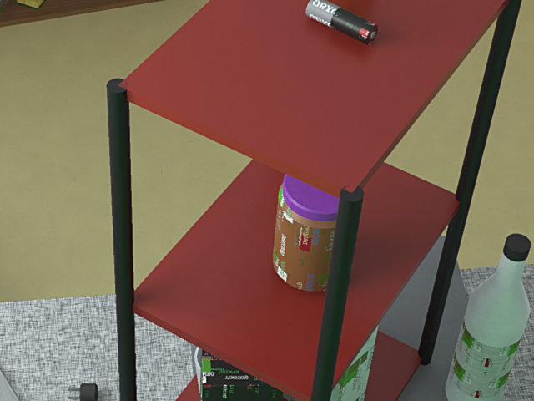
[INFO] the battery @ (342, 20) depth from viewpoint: 1.20 metres.
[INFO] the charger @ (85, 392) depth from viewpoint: 1.64 metres.
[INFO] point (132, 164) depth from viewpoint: 3.22 metres.
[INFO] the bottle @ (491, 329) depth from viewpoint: 1.54 metres.
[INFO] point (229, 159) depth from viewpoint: 3.26 metres.
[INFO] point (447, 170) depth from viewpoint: 3.28 metres.
